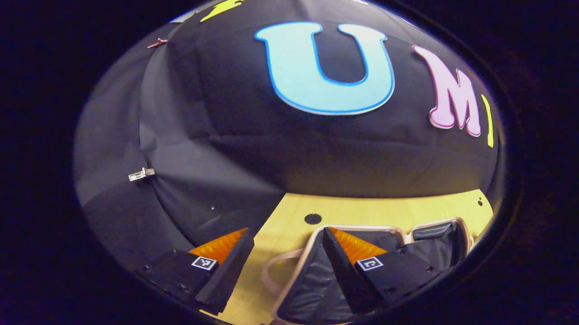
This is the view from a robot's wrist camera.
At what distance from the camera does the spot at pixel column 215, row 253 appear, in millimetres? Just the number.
80
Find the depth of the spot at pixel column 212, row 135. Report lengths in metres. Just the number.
0.399
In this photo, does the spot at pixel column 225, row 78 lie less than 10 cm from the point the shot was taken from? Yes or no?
No.
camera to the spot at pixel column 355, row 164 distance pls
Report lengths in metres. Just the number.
0.359
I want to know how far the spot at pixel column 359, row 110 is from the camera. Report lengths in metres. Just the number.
0.267
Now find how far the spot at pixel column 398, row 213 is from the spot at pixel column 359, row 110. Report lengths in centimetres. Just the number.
36.8
